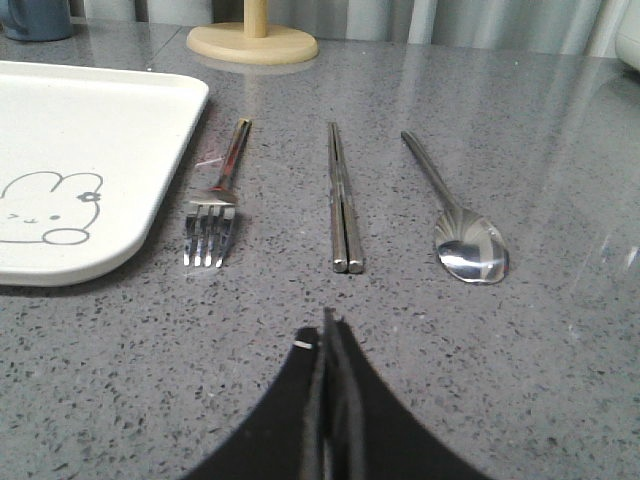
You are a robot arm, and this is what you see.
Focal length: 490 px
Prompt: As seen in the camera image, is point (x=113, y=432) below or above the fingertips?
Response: below

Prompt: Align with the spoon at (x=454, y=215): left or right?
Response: right

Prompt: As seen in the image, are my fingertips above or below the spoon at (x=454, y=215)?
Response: below

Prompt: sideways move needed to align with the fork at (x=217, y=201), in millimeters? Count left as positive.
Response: +54

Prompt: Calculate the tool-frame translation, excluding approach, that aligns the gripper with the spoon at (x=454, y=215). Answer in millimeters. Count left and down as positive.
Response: (-74, +21)

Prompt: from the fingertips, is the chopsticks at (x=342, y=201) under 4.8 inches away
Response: no

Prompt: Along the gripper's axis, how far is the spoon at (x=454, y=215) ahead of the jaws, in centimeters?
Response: 16.9

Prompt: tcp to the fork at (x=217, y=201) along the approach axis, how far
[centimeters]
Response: 14.0

